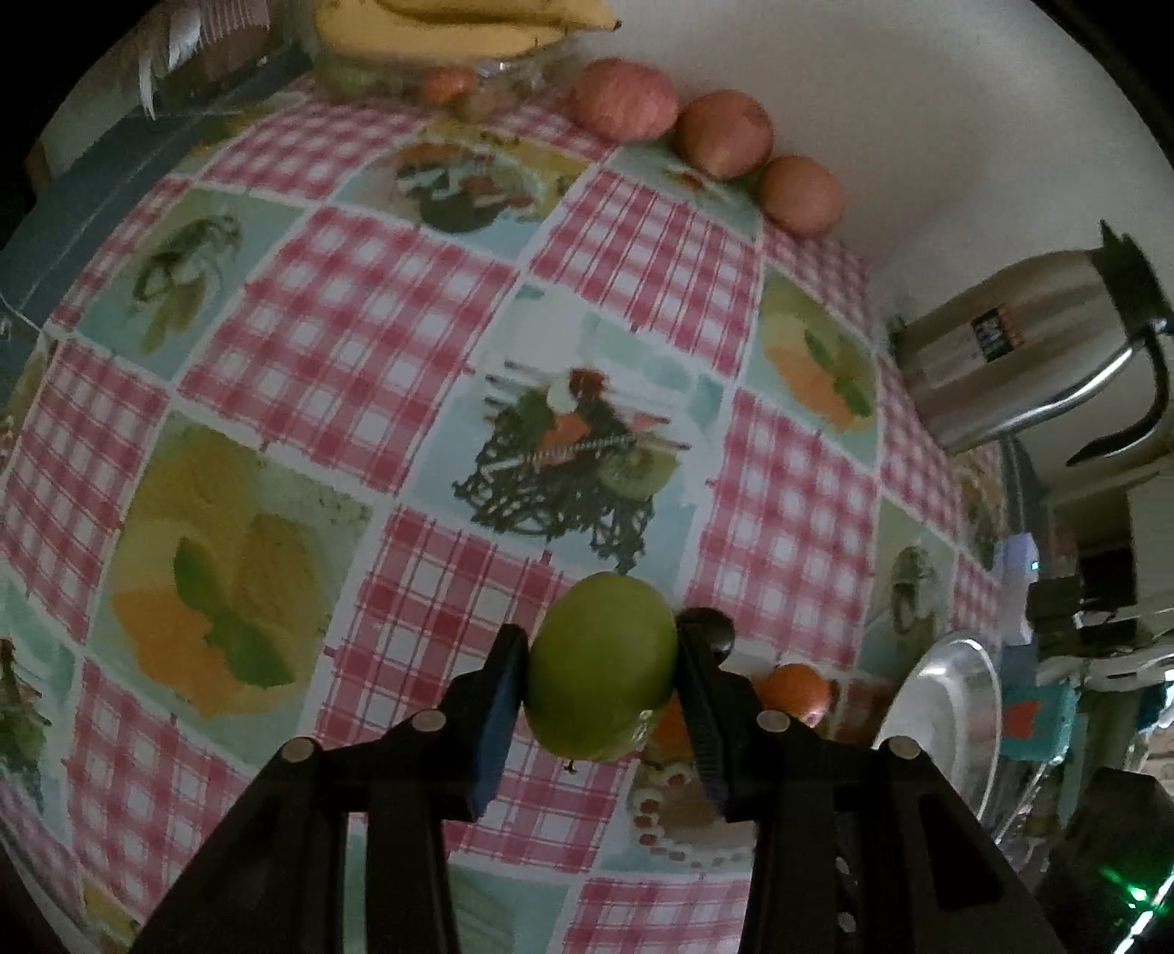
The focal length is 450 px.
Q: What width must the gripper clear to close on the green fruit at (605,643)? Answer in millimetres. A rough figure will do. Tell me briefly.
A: It measures about 35 millimeters.
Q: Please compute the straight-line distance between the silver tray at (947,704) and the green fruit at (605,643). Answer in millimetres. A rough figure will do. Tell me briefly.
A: 328 millimeters
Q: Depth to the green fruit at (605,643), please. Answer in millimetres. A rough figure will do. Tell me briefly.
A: Maybe 99 millimeters.
